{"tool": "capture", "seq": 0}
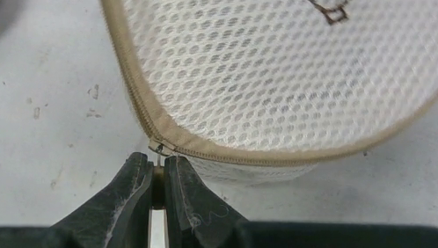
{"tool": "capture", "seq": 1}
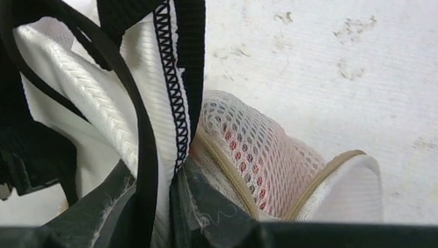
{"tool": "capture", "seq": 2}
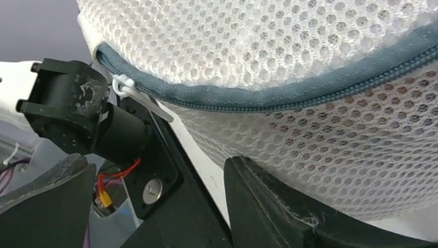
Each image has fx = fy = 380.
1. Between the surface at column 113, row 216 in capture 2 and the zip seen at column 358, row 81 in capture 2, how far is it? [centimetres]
40.9
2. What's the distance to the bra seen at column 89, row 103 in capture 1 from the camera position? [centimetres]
11.2
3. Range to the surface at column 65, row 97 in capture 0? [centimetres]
33.5
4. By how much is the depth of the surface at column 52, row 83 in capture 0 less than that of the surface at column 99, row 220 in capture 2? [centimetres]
12.1
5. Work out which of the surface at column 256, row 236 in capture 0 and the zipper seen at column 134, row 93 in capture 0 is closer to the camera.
surface at column 256, row 236 in capture 0
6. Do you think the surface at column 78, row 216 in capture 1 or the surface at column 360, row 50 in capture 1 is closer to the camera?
surface at column 78, row 216 in capture 1
